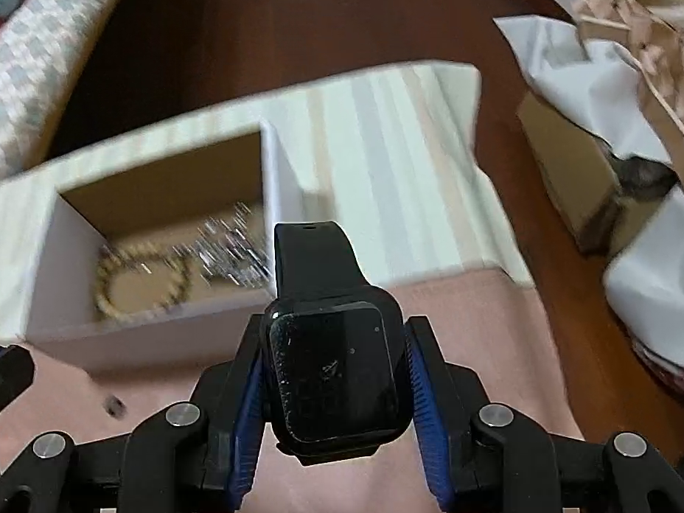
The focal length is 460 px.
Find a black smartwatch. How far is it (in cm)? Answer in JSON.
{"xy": [334, 344], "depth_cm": 9.9}
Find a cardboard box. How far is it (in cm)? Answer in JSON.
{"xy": [158, 201], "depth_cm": 31.9}
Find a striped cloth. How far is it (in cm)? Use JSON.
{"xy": [376, 145], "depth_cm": 34.3}
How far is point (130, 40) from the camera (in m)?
1.50
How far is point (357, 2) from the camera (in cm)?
130.4
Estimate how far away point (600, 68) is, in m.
0.61
